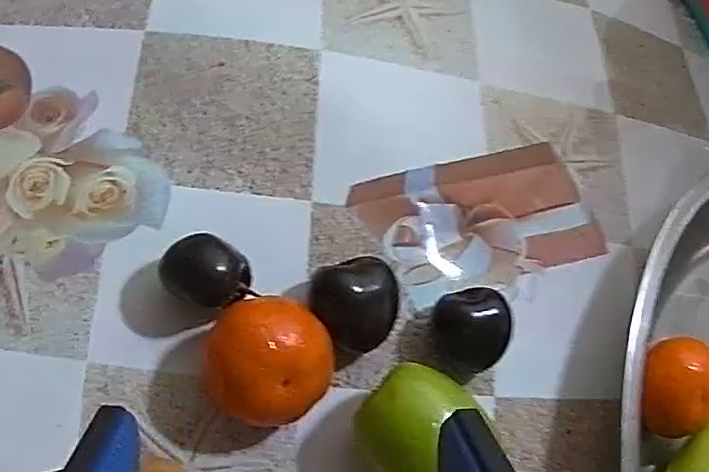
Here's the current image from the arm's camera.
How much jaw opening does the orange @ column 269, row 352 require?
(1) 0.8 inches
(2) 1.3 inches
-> (2) 1.3 inches
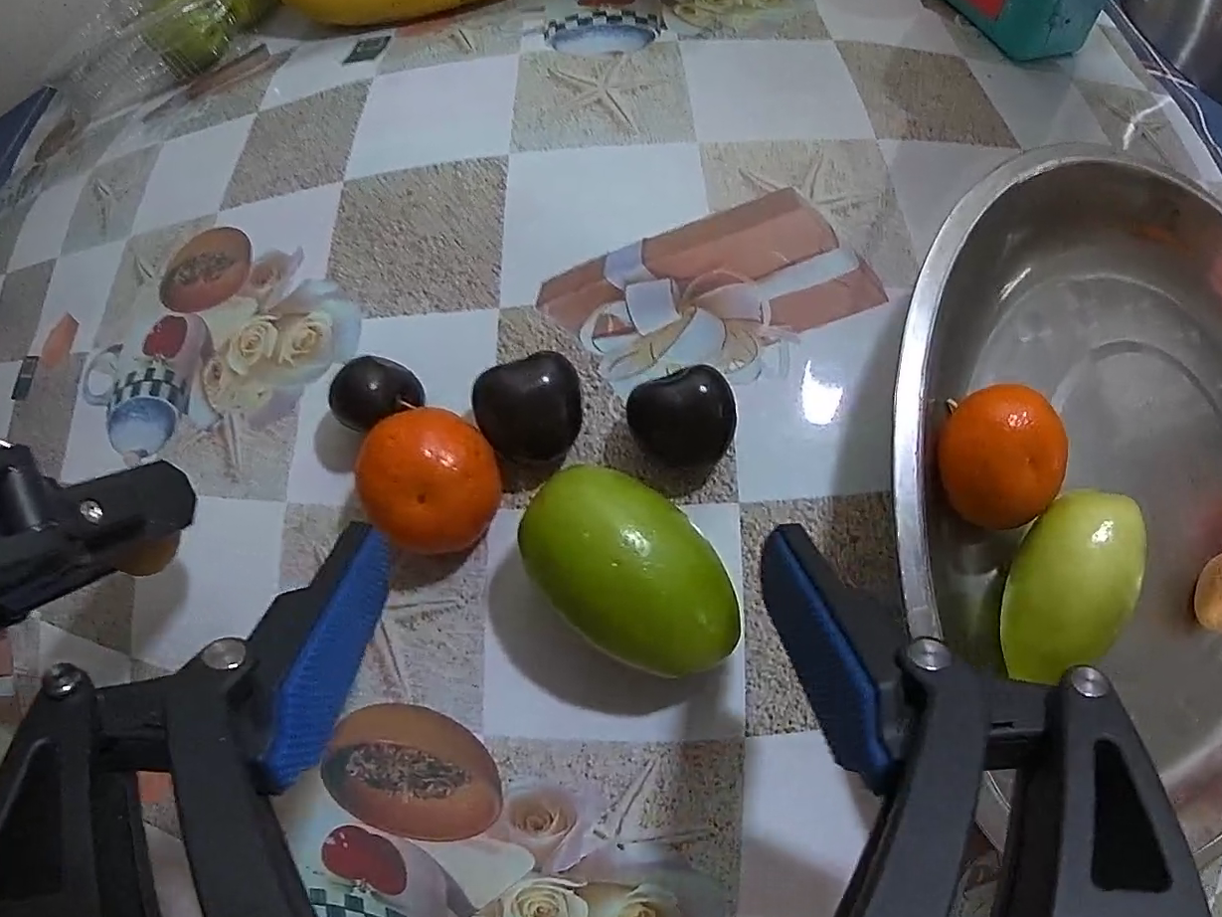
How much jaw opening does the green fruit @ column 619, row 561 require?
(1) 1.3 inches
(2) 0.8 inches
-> (1) 1.3 inches
